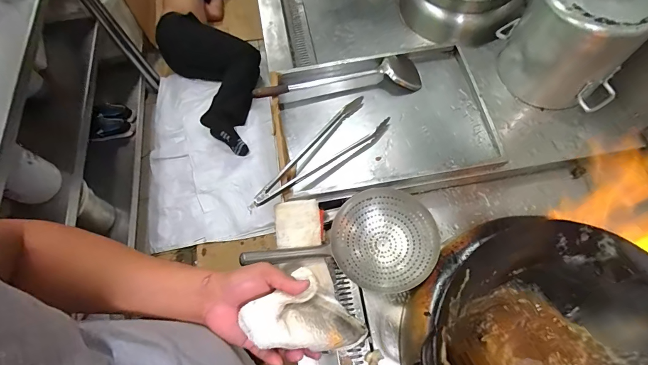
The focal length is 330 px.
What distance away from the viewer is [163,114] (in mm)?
1798

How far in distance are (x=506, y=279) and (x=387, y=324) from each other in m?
0.273

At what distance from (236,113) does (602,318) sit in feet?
5.228

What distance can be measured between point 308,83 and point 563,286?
73.2 cm

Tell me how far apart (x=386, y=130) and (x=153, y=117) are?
57.03 inches

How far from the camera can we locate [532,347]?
0.581 metres

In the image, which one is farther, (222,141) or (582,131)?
(222,141)

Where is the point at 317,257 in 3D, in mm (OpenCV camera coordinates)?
(-14, 165, 720)

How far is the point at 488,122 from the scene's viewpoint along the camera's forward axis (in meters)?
0.827

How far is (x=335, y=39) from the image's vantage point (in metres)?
1.076

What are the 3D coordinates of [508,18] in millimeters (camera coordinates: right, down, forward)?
(533, -474, 949)

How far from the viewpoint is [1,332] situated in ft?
0.695

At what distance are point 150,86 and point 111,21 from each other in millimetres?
348

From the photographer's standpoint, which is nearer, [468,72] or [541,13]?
[541,13]

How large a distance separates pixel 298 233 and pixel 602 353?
23.65 inches

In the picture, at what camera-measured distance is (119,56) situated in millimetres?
1768

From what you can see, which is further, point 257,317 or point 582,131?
point 582,131

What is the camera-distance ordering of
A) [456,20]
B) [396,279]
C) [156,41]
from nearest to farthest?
[396,279], [456,20], [156,41]

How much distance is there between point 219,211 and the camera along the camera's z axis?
1.592 metres

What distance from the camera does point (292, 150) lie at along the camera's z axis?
32.93 inches

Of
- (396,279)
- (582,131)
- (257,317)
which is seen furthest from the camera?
(582,131)

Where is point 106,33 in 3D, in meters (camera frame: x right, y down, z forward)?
(-1.047, -0.719, 1.580)

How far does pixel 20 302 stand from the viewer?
9.73 inches
